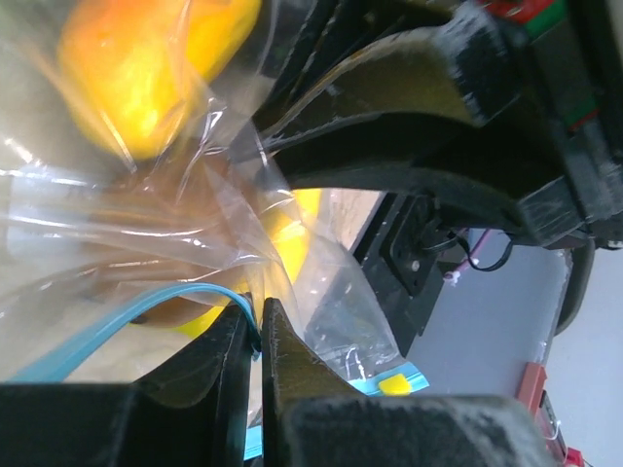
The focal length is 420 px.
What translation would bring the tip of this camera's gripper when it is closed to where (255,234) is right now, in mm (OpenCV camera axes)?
(-9, -24, 60)

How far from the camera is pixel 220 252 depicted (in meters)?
0.208

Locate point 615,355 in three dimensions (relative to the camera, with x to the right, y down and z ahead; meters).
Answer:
(1.175, 0.474, 1.707)

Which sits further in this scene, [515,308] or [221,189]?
[515,308]

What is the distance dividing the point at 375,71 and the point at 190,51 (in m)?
0.088

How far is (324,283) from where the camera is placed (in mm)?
291

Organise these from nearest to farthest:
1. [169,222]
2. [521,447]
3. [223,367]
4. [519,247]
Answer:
[521,447] < [223,367] < [169,222] < [519,247]

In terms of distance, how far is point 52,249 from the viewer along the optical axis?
0.524 feet

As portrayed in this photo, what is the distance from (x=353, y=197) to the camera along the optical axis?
0.323 m

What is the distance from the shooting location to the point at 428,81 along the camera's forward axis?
9.3 cm

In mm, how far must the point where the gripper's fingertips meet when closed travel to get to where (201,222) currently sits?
70

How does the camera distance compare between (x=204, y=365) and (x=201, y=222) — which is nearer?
(x=204, y=365)

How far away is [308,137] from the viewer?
146 mm

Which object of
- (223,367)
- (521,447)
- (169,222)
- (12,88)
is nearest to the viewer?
(521,447)

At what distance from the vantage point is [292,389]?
0.071m

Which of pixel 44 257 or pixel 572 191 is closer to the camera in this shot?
pixel 572 191

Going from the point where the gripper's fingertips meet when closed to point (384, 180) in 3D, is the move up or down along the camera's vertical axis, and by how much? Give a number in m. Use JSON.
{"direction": "up", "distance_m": 0.043}

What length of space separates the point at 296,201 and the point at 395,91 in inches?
4.60

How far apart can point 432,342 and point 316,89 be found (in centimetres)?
35.6

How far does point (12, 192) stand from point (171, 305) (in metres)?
0.080

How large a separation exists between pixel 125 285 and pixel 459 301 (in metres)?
0.382

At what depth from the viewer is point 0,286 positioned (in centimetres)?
14.8

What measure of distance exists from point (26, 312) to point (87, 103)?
85 mm

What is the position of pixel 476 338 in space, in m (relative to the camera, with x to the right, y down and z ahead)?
(0.195, 0.125, 0.514)

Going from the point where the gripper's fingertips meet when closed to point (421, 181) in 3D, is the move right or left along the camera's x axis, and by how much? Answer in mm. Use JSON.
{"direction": "right", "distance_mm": 53}

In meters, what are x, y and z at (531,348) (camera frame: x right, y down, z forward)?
(0.350, 0.185, 0.695)

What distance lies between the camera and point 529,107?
91mm
